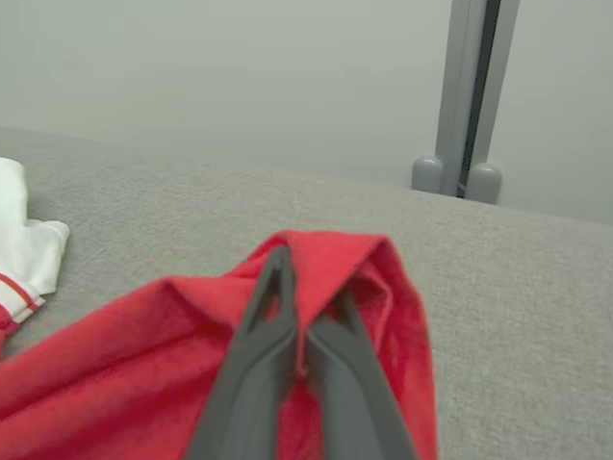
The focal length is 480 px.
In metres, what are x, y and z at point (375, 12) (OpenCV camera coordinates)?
(0.076, -0.243, 0.523)

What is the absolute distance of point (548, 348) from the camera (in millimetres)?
209

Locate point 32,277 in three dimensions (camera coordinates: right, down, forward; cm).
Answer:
(-14.4, 2.5, 24.3)

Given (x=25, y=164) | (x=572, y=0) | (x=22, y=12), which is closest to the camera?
(x=25, y=164)

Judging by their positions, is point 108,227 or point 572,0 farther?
point 572,0

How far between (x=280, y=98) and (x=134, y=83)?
25.9cm

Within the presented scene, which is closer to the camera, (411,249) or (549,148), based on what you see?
(411,249)

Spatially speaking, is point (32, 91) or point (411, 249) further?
point (32, 91)

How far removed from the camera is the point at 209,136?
2.395ft

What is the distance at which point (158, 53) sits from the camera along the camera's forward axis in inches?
26.73

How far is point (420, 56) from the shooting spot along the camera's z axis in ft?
1.742

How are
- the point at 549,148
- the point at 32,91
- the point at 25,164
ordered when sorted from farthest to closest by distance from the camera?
the point at 32,91
the point at 549,148
the point at 25,164

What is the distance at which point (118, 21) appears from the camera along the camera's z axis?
2.217 feet

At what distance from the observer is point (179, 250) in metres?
0.279

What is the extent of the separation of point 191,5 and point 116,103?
0.806 ft

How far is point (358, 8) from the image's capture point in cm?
52.7

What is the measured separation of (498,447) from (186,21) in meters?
0.627

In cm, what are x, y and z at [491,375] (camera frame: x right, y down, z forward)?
(7.8, 6.2, 19.8)

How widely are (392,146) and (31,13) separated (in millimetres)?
612

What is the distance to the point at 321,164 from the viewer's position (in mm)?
668

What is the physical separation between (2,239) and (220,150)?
0.496 metres

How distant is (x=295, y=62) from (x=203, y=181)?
0.303 meters

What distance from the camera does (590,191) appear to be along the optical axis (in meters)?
0.542
